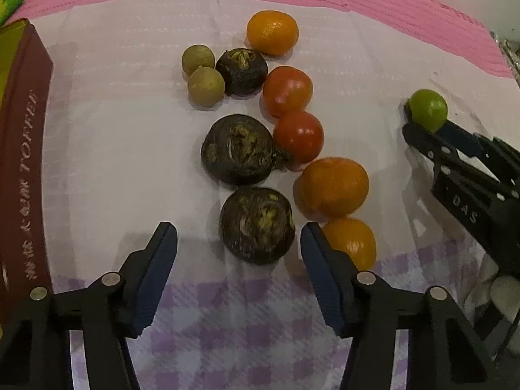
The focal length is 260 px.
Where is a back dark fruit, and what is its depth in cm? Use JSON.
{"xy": [242, 70], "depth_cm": 15.9}
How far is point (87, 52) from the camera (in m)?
0.17
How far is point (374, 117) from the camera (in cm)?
18.2
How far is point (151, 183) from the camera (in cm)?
13.9
